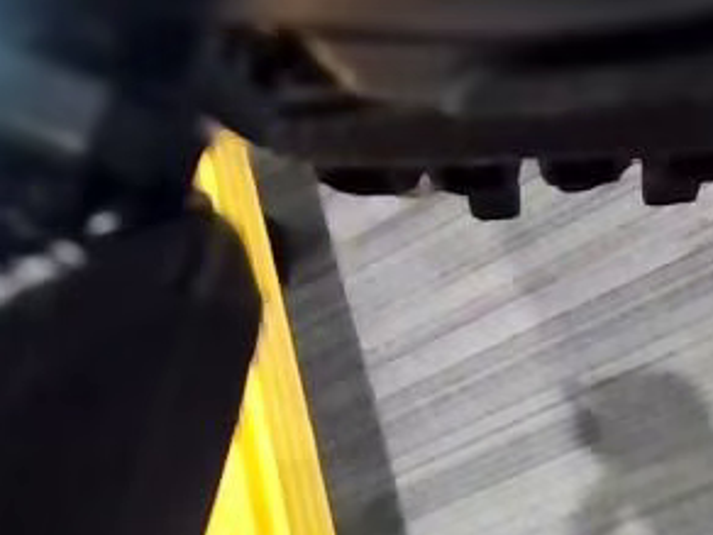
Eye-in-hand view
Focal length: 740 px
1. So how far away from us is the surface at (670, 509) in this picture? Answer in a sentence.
It's about 58.6 centimetres away.
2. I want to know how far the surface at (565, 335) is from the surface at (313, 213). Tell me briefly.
About 31.6 centimetres apart.
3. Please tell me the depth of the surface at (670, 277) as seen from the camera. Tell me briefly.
Roughly 62.5 centimetres.
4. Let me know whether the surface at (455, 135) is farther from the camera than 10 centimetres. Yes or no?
no
